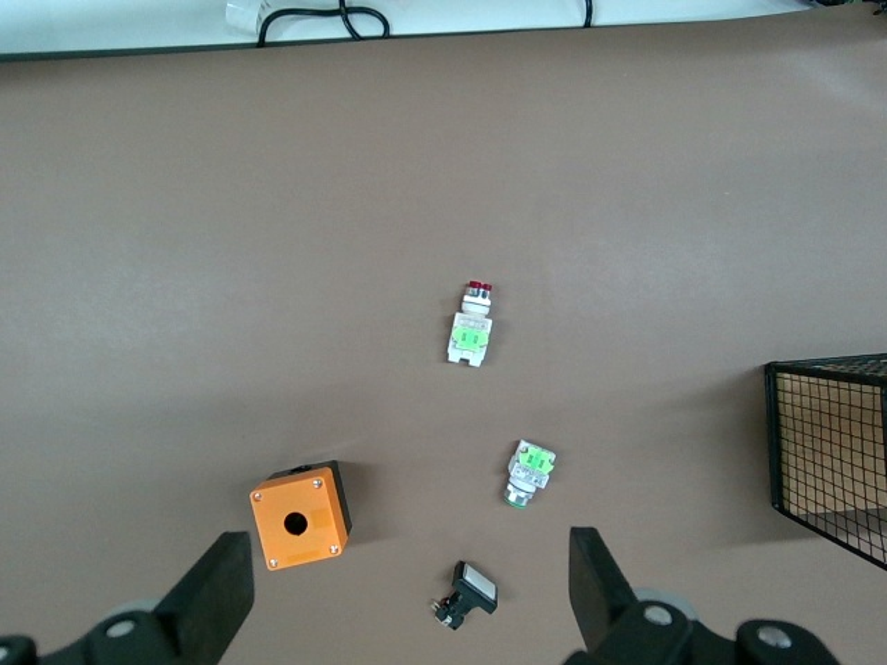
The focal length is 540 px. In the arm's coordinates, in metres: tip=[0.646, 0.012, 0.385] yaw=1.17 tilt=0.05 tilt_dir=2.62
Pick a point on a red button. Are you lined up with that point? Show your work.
Red button: at (473, 324)
Spot straight below the gripper: (436, 385)
Offset right in the picture ≈ 0.038 m
Offset up in the picture ≈ 0.062 m
Picture right, in the arm's axes = (cos(yaw), sin(yaw)) = (cos(1.17), sin(1.17)) = (0.390, 0.921)
Picture up, in the arm's axes = (-sin(yaw), cos(yaw)) = (-0.921, 0.390)
Move = offset right × picture right + offset up × picture up = 0.038 × (0.390, 0.921) + 0.062 × (-0.921, 0.390) = (-0.042, 0.059) m
Goal = tip + move = (0.646, 0.012) + (-0.042, 0.059) = (0.604, 0.071) m
Length of the move = √((-0.042)² + 0.059²) = 0.072 m
Lined up (within 0.02 m)? 0.072 ≥ 0.02, so no
